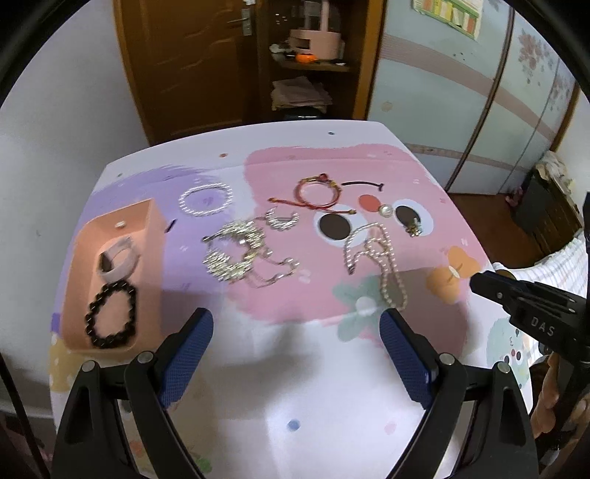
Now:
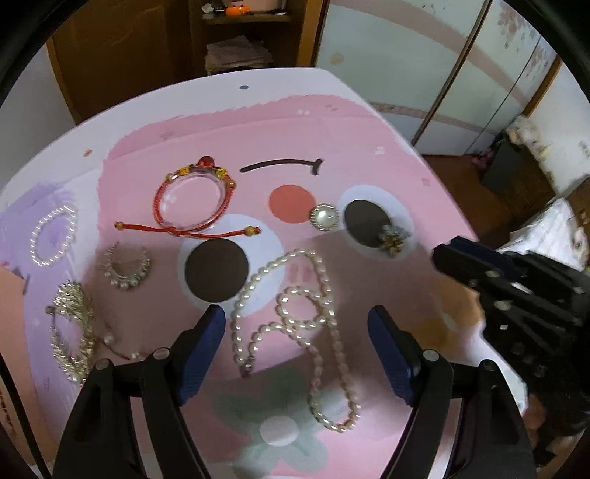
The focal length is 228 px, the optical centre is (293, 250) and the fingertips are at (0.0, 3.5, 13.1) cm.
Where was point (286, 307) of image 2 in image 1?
[369, 245]
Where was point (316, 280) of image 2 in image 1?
[383, 236]
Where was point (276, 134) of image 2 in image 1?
[358, 167]
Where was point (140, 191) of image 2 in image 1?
[282, 184]
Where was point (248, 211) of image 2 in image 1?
[348, 203]
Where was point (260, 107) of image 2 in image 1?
[345, 149]
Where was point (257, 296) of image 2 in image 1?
[355, 239]
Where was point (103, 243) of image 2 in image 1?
[259, 206]
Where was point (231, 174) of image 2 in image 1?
[338, 185]
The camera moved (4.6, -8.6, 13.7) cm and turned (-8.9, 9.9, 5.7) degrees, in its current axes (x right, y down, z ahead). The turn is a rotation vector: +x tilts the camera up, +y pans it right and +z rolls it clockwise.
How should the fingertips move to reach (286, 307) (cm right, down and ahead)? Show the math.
Same point in image 1: (369, 245)
Lens distortion: small
Corrected for the turn = (369, 245) rotated by (8.9, -9.9, -5.7) degrees = (326, 205)
Disparity in y = 205 - 307 = -102 px
Pixels from centre = 205 - 250 = -45 px
Depth = (focal length · move down - pixels from centre · move ahead) / disparity = (228 · (-8.6) - (-45) · 13.7) / (-102) = (-1960.8 - (-616.5)) / (-102) = -1344.3 / (-102) = 13.2 cm
Right of the camera = (x - centre x) · depth / focal length = (286 - 293) · 13.2 / 228 = -0.4 cm
Down from the camera = (y - centre y) · depth / focal length = (307 - 250) · 13.2 / 228 = 3.3 cm
Offset = (right, down, depth) - fingertips = (-0.4, 3.3, 13.2) - (0.0, 3.5, 13.1) = (-0.4, -0.2, 0.1) cm
Would closing now pinch that exact spot? yes
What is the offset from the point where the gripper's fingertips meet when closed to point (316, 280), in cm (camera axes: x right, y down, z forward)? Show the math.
Same point in image 1: (383, 236)
Lens distortion: small
Corrected for the turn = (383, 236) rotated by (8.9, -9.9, -5.7) degrees = (338, 195)
Disparity in y = 195 - 280 = -85 px
Pixels from centre = 195 - 250 = -55 px
Depth = (focal length · move down - pixels from centre · move ahead) / disparity = (228 · (-8.6) - (-55) · 13.7) / (-85) = (-1960.8 - (-753.5)) / (-85) = -1207.3 / (-85) = 14.2 cm
Right of the camera = (x - centre x) · depth / focal length = (316 - 293) · 14.2 / 228 = 1.4 cm
Down from the camera = (y - centre y) · depth / focal length = (280 - 250) · 14.2 / 228 = 1.9 cm
Offset = (right, down, depth) - fingertips = (1.4, 1.9, 14.2) - (0.0, 3.5, 13.1) = (1.4, -1.6, 1.1) cm
Would closing now pinch that exact spot? no
